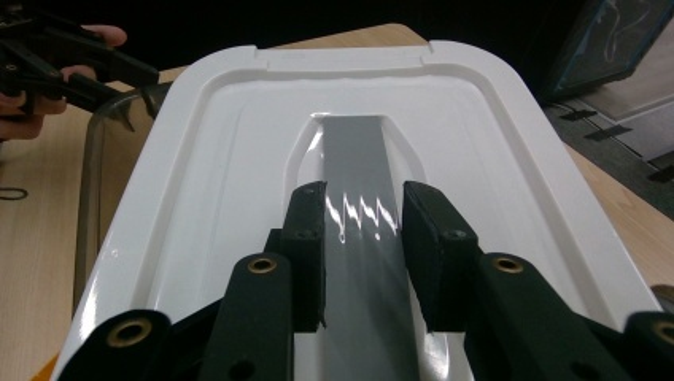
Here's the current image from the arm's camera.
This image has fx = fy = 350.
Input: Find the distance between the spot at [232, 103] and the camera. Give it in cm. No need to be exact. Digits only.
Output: 16
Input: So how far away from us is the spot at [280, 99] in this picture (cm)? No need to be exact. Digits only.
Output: 16
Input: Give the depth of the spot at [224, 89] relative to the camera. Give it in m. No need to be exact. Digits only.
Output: 0.17
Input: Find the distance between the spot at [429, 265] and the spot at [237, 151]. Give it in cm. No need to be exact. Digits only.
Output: 8
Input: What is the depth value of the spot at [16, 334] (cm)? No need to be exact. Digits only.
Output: 26
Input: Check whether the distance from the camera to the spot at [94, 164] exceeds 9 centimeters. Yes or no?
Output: yes
